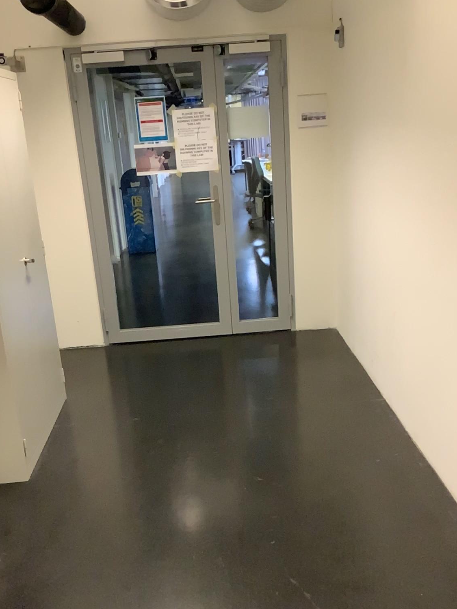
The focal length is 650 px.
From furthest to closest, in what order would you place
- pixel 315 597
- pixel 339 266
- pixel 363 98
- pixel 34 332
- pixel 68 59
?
1. pixel 339 266
2. pixel 68 59
3. pixel 363 98
4. pixel 34 332
5. pixel 315 597

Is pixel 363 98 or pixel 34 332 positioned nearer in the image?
pixel 34 332

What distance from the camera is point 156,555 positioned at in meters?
2.46

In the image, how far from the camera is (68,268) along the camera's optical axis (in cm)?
486

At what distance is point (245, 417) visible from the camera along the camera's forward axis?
11.8 feet

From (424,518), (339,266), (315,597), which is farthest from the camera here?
(339,266)

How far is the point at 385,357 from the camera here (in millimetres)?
3580

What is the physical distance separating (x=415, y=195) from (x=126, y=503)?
6.18 ft

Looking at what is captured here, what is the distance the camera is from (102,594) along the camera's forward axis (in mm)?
2264

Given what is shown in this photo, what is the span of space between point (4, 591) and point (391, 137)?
263 cm

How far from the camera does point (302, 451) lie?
10.5ft

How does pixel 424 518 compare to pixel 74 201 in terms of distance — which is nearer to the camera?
pixel 424 518

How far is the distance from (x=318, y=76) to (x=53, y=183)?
200cm

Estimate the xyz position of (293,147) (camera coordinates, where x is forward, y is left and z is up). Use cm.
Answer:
(464, -46, 112)

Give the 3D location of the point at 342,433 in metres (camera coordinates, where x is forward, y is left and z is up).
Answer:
(3.33, -0.59, -0.67)

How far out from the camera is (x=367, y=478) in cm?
289

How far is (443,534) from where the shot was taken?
8.05ft

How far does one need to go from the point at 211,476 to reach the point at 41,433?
1.03 metres

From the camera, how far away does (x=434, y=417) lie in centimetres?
285

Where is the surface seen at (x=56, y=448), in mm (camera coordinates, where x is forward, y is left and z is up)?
(3380, 904, -757)

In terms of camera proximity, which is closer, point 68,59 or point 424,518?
point 424,518

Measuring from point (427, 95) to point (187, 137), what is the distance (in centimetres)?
229

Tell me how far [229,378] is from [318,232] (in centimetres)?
140
